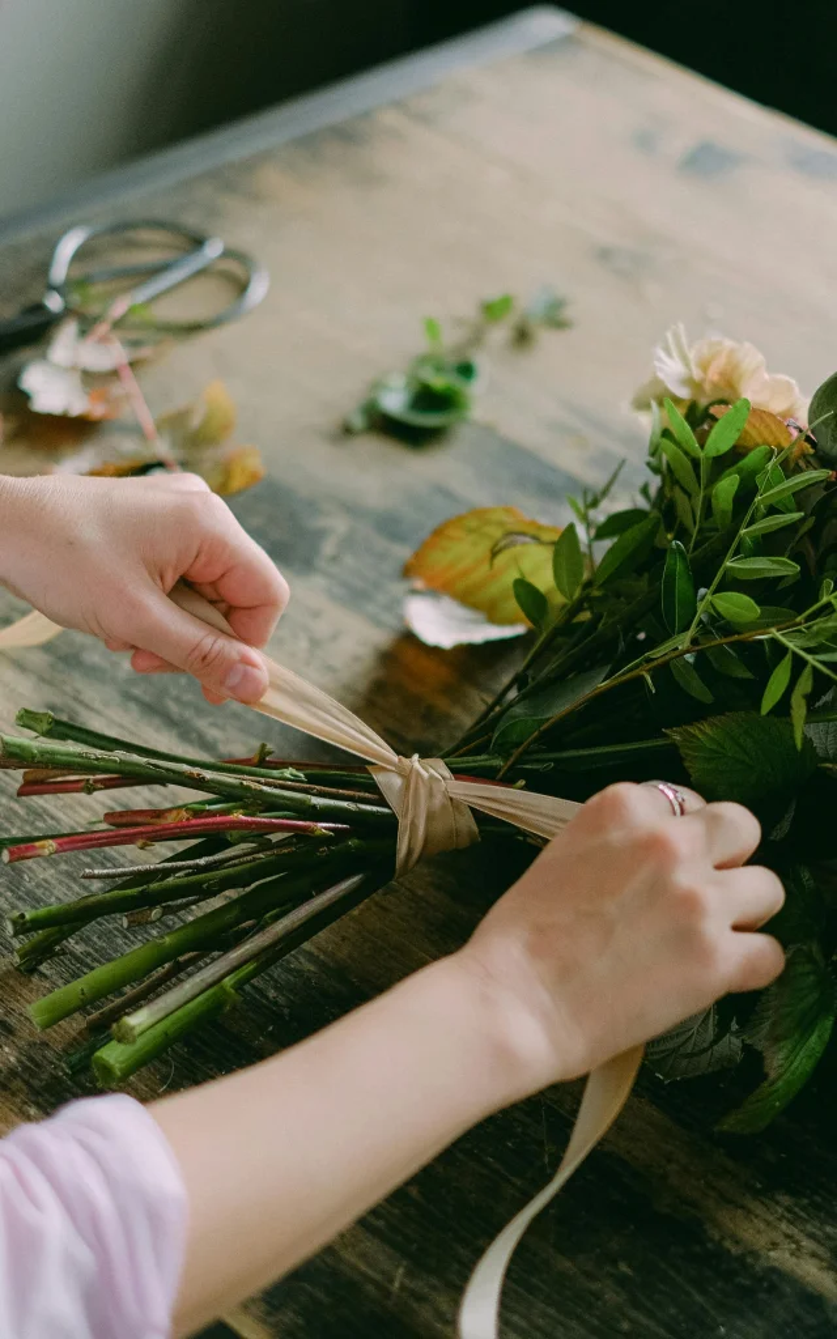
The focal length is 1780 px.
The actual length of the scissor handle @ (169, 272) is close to 12.3 cm.
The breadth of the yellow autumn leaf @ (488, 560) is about 5.4 cm.
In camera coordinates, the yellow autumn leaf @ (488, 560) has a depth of 84.5 cm.
